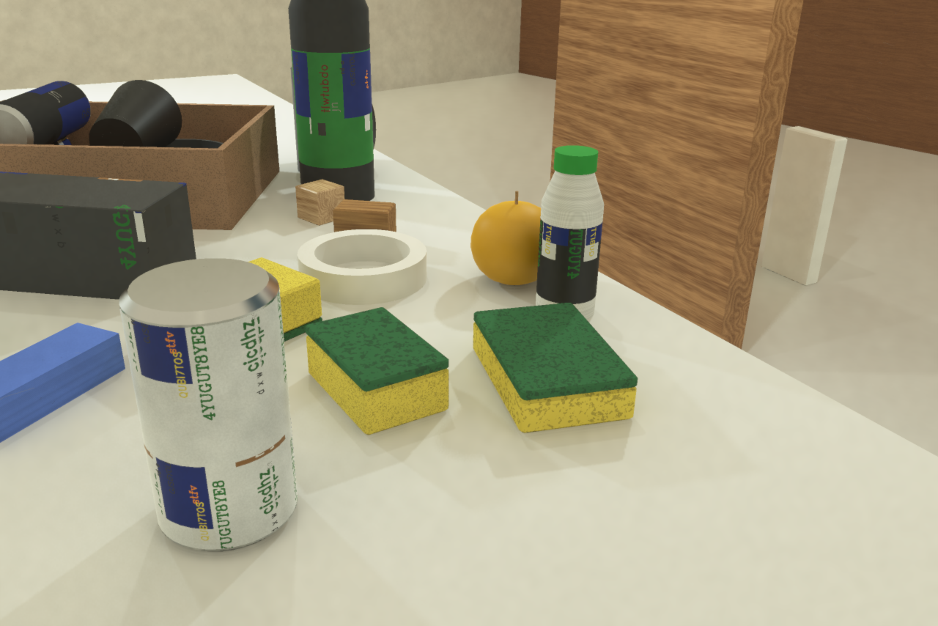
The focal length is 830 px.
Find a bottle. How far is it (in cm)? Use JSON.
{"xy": [571, 232], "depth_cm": 57.8}
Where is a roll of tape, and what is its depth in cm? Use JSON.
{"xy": [368, 280], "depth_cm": 62.2}
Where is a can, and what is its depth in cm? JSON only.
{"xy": [212, 400], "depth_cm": 34.6}
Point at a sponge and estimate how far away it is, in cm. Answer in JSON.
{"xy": [377, 369], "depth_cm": 46.9}
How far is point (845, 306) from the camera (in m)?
2.164
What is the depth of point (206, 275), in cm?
36.5
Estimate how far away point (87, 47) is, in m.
3.644
